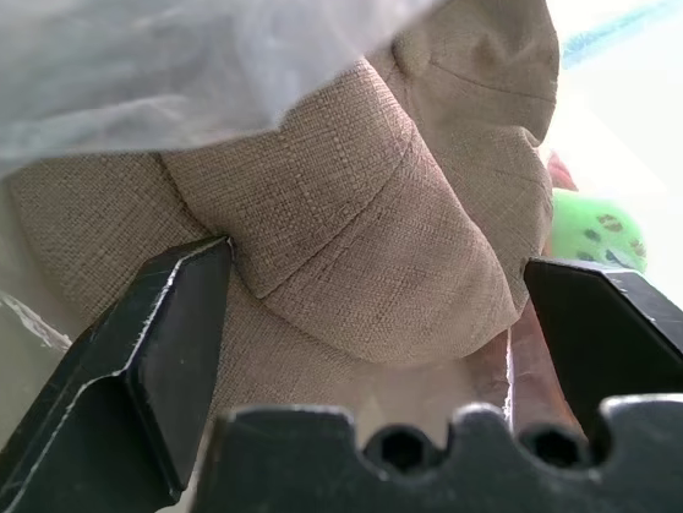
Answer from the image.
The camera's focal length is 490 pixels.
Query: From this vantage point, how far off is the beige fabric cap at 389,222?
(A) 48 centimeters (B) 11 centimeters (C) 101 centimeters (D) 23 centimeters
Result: (B) 11 centimeters
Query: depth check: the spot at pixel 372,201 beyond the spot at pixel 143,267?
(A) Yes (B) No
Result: (A) Yes
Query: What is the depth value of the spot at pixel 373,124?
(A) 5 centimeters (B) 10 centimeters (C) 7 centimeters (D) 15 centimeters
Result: (B) 10 centimeters
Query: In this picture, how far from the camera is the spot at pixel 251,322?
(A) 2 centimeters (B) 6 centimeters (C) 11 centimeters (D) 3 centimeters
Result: (C) 11 centimeters
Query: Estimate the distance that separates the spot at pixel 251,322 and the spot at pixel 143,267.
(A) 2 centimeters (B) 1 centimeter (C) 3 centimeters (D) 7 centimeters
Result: (C) 3 centimeters
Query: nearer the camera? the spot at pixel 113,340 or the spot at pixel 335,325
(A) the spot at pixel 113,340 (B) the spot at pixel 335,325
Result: (A) the spot at pixel 113,340
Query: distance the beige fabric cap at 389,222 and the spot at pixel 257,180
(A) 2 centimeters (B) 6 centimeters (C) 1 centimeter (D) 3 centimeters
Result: (D) 3 centimeters
